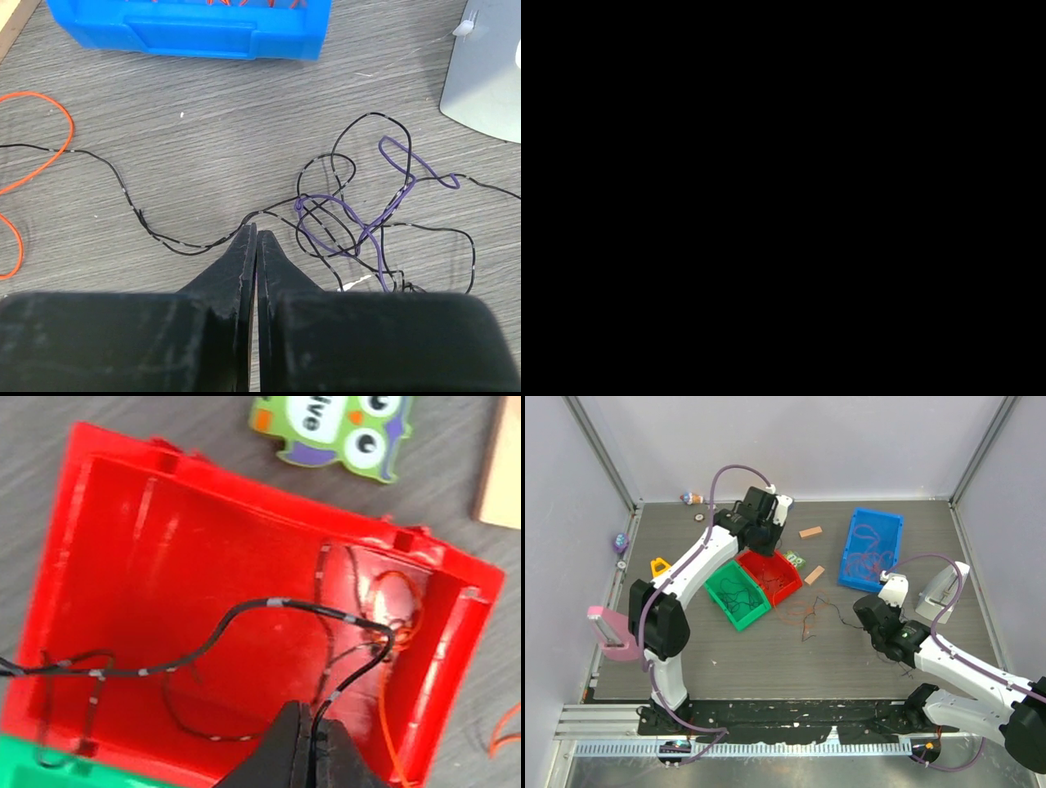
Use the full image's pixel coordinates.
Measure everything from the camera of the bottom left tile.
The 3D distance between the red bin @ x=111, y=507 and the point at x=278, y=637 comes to 0.10 m.
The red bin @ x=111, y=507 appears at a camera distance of 0.26 m.
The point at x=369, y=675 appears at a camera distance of 0.30 m.
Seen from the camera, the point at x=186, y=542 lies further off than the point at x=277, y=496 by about 0.08 m.
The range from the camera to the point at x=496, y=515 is 0.27 m.
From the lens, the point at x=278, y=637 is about 0.30 m away.
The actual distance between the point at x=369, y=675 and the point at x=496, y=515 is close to 0.10 m.
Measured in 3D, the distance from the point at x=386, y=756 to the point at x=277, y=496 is 0.14 m.
